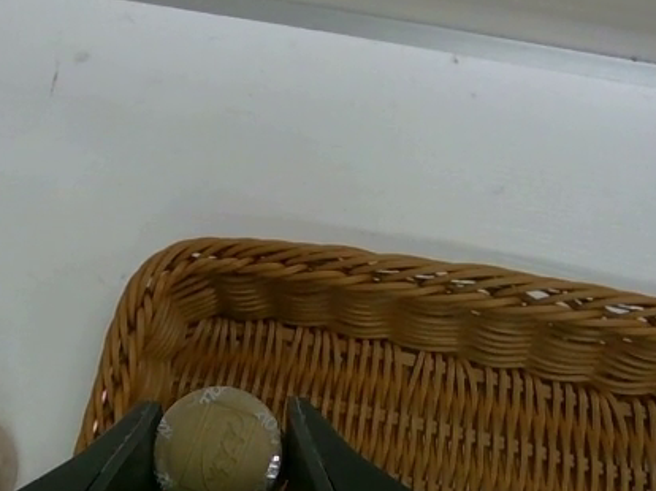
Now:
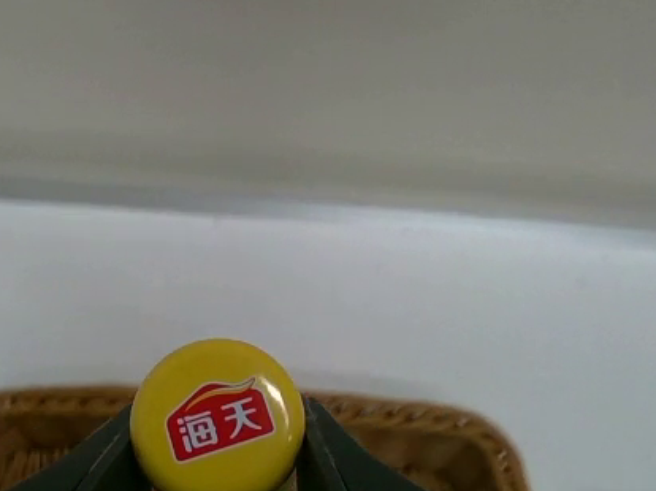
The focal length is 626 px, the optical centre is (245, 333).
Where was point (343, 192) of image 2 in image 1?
[626, 38]
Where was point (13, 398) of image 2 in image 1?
[219, 249]
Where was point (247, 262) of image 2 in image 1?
[491, 117]
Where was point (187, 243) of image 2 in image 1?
[414, 84]
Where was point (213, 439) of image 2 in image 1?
moved
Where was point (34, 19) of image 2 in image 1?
out of view
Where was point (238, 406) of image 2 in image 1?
moved
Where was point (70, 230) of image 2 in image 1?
[265, 53]
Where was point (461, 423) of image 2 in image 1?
out of view
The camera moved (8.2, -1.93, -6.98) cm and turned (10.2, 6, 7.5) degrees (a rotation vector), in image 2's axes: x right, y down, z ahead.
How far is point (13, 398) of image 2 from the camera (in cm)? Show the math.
Match in image 1: (219, 249)
Lens distortion: small
Without the rotation = (219, 249) rotated by (-10.2, -6, -7.5) degrees = (150, 369)
Parallax in x = 150 − 13 = 137 px
Pixels from centre = 150 − 245 = -95 px
Depth = (focal length × move right − pixels from centre × move ahead) / parallax = (626 × 8.2 − (-95) × (-6.98)) / 137 = (5133.2 − 663.1) / 137 = 4470.1 / 137 = 32.6 cm
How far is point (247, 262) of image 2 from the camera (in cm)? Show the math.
Match in image 1: (491, 117)
Lens distortion: small
Without the rotation = (491, 117) rotated by (-10.2, -6, -7.5) degrees = (388, 217)
Parallax in x = 388 − 247 = 141 px
Pixels from centre = 388 − 245 = 143 px
Depth = (focal length × move right − pixels from centre × move ahead) / parallax = (626 × 8.2 − 143 × (-6.98)) / 141 = (5133.2 − (-998.14)) / 141 = 6131.34 / 141 = 43.5 cm
